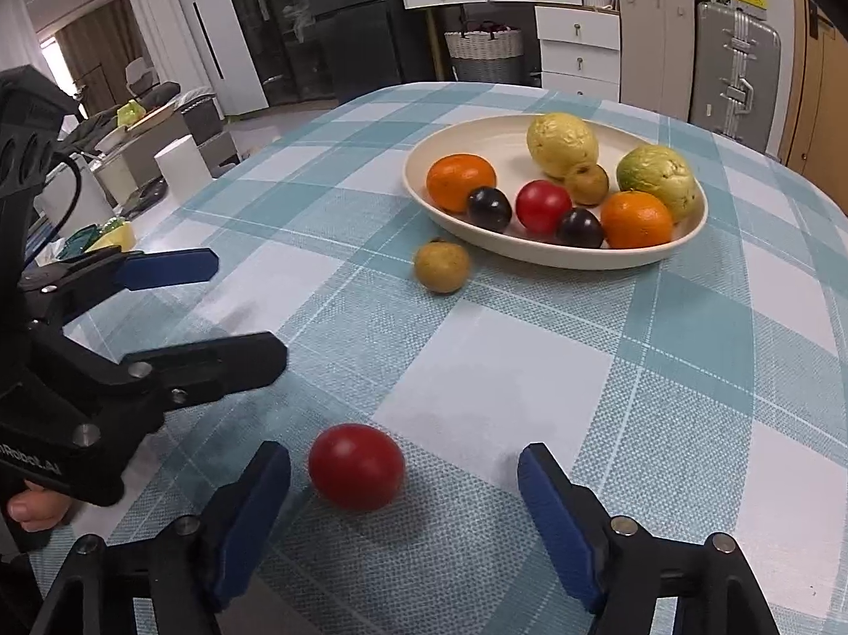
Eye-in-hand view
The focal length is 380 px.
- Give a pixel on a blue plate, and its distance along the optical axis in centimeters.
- This image doesn't seem to have a blue plate in it.
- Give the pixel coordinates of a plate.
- [446, 145]
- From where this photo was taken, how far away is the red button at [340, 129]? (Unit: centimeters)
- I can't find the red button in this picture.
